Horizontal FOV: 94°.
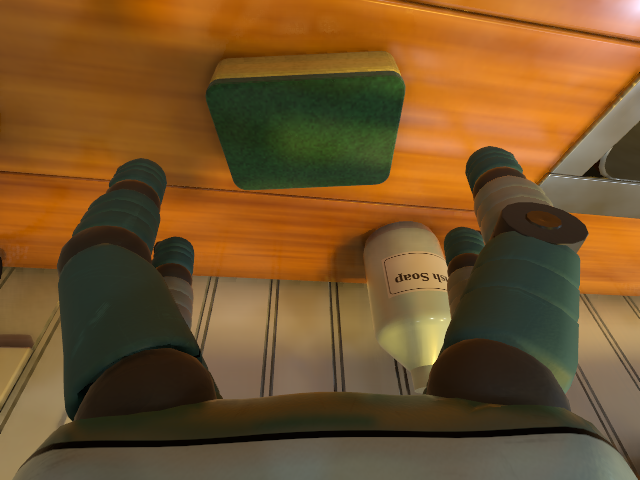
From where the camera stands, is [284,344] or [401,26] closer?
[401,26]

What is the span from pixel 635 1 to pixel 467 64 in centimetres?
7.5

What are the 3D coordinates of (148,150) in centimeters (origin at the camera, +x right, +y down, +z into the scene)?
(-11.4, -5.9, 19.7)

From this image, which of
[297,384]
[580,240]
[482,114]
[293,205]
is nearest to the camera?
[580,240]

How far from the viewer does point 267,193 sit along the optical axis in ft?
0.763

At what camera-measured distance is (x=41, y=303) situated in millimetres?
282

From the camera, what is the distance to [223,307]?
305 millimetres

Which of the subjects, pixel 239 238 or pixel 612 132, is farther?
pixel 239 238

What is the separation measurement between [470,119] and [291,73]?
117 millimetres

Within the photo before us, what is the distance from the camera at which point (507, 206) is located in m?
0.076

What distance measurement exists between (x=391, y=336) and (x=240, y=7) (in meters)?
0.213

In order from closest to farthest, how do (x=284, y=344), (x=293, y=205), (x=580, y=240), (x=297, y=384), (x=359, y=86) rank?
(x=580, y=240), (x=359, y=86), (x=293, y=205), (x=297, y=384), (x=284, y=344)

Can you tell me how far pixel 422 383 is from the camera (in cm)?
20.1

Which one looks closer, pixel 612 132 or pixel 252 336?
pixel 612 132

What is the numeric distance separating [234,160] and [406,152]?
0.115m

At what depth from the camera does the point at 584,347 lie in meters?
0.336

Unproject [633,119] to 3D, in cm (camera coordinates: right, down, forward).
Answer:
(19.5, -7.5, 18.5)

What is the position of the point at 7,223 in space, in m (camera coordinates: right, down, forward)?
(-0.260, -0.014, 0.249)

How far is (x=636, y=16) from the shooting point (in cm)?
14.6

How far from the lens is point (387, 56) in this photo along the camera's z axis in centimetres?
14.8

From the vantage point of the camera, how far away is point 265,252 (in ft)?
0.956

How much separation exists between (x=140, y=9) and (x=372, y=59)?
0.111m

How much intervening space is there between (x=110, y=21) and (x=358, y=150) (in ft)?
0.441
